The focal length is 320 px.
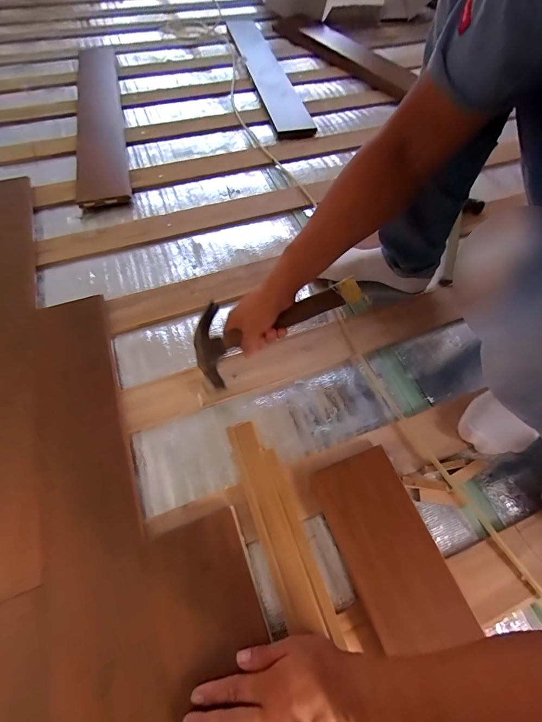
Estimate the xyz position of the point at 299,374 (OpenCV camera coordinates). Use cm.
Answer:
(5.0, 2.3, 56.1)

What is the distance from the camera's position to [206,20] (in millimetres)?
1368

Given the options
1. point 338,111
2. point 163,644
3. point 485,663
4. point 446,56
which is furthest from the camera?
point 338,111

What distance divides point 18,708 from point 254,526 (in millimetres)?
292

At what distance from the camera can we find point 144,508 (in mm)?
458

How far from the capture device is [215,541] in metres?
0.467

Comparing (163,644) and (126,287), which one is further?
(126,287)

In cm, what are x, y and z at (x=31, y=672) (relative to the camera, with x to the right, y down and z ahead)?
(-26.0, 33.9, 34.7)

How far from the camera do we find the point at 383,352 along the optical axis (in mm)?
595

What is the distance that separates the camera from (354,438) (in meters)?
0.511

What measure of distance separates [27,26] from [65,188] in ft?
3.402

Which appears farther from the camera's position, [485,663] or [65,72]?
[65,72]

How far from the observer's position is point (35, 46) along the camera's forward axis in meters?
1.152

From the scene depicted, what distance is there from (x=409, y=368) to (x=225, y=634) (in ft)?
1.572

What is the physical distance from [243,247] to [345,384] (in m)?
0.392

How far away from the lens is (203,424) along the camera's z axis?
20.44 inches

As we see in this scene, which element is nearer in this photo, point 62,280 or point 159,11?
point 62,280

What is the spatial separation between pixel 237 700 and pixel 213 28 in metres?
2.006

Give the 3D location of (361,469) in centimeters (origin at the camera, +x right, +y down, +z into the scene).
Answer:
(13.4, 16.1, 47.3)

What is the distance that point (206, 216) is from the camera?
2.491 feet

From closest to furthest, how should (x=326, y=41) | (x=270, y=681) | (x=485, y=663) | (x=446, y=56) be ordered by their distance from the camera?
(x=485, y=663) < (x=446, y=56) < (x=270, y=681) < (x=326, y=41)

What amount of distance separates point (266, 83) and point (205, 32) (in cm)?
50.4

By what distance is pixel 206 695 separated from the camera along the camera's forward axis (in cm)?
34.1
